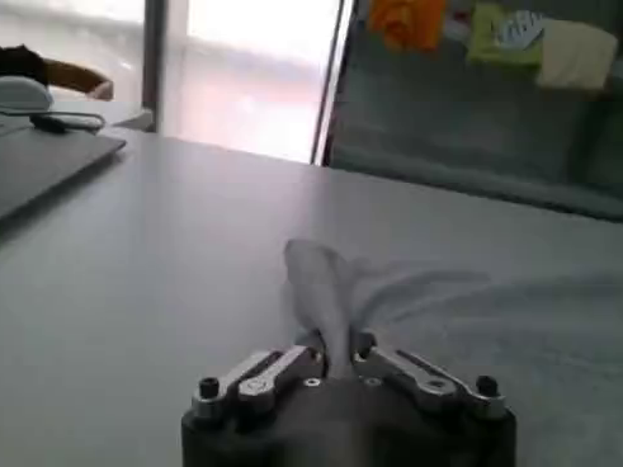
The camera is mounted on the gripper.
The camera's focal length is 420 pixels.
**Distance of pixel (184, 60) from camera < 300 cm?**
Yes.

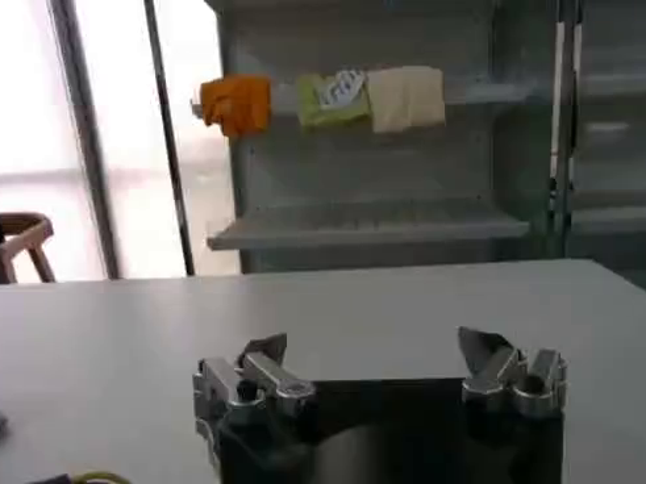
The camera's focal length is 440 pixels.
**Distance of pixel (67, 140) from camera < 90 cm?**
No.

